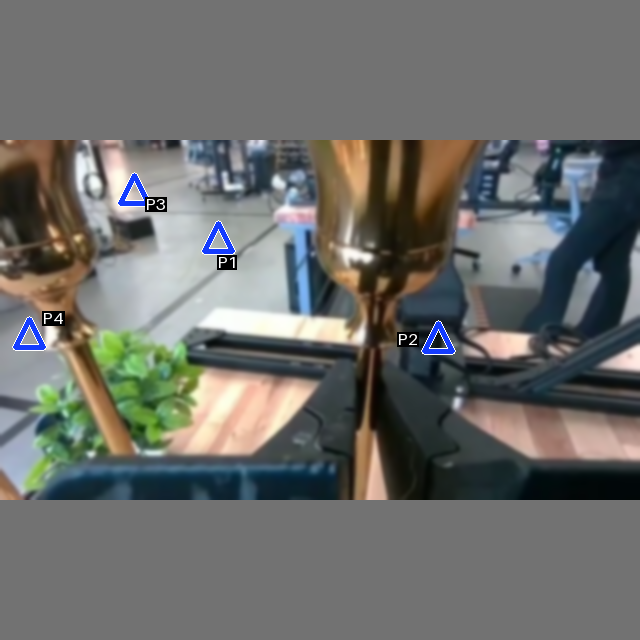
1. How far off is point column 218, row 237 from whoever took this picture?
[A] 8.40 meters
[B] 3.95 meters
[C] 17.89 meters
[B] 3.95 meters
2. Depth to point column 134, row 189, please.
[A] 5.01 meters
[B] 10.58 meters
[A] 5.01 meters
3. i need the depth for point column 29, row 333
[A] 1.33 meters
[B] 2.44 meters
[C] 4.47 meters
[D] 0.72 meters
[B] 2.44 meters
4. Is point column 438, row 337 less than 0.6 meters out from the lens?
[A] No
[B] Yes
[B] Yes
